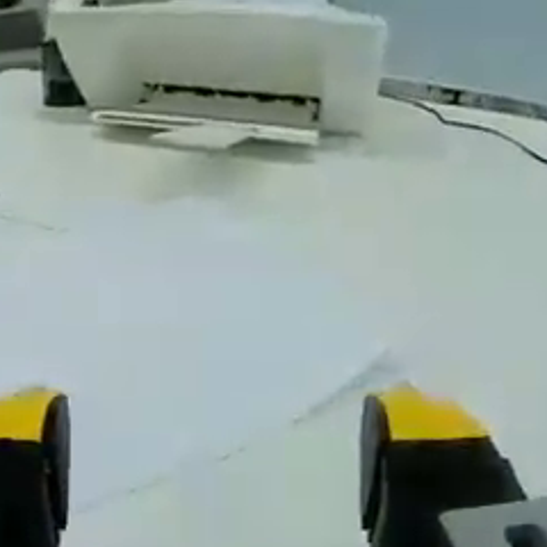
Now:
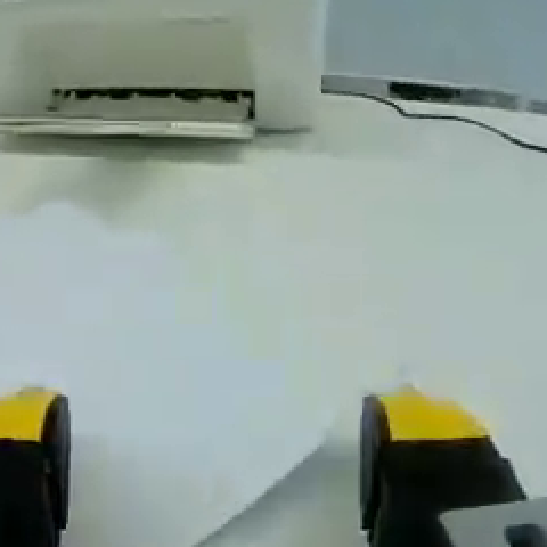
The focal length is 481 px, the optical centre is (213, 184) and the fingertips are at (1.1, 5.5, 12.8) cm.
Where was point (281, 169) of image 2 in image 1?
[339, 172]
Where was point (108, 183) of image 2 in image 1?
[190, 176]
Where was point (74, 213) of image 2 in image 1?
[158, 205]
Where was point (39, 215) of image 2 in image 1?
[128, 205]
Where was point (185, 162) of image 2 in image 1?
[256, 159]
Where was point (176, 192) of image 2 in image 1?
[248, 188]
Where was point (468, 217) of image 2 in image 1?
[484, 224]
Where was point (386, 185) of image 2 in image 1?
[425, 193]
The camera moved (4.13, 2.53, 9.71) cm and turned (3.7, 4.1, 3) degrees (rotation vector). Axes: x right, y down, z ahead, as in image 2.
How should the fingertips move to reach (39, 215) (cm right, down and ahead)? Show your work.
In image 1: (128, 205)
Lens distortion: too large to triangulate
Depth ≈ 27.6 cm
Right of the camera ≈ -10.5 cm
Down from the camera ≈ 1.8 cm
From the fingertips = (right, down, depth) - fingertips = (-10.5, 1.8, 27.6) - (1.1, 5.5, 12.8) = (-11.6, -3.7, 14.8) cm
Is that point where the fingertips would close? no
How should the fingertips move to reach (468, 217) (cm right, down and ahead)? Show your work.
In image 1: (484, 224)
Lens distortion: too large to triangulate
Depth ≈ 26.4 cm
Right of the camera ≈ 15.6 cm
Down from the camera ≈ 2.0 cm
From the fingertips = (right, down, depth) - fingertips = (15.6, 2.0, 26.4) - (1.1, 5.5, 12.8) = (14.5, -3.5, 13.6) cm
Is that point where the fingertips would close? no
